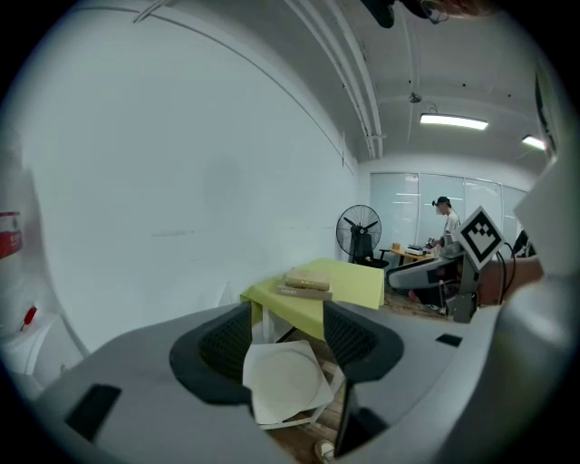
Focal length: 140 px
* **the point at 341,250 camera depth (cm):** 222.6
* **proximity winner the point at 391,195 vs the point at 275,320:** point at 275,320
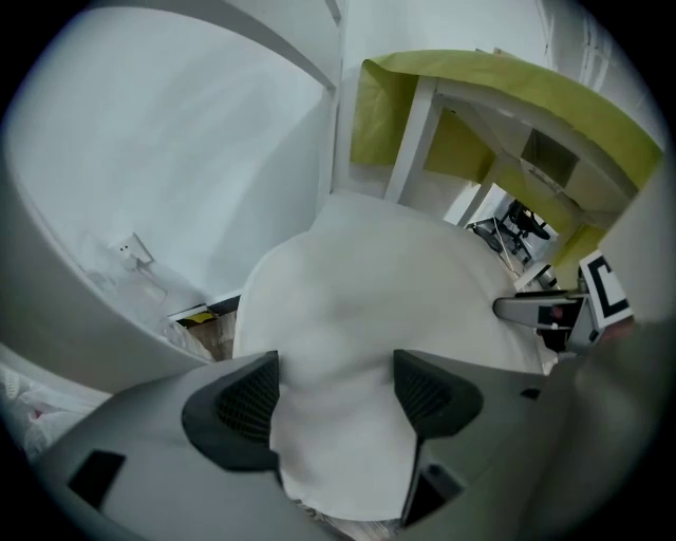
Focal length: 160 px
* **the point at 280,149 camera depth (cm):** 27.2
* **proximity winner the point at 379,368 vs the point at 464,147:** point at 379,368
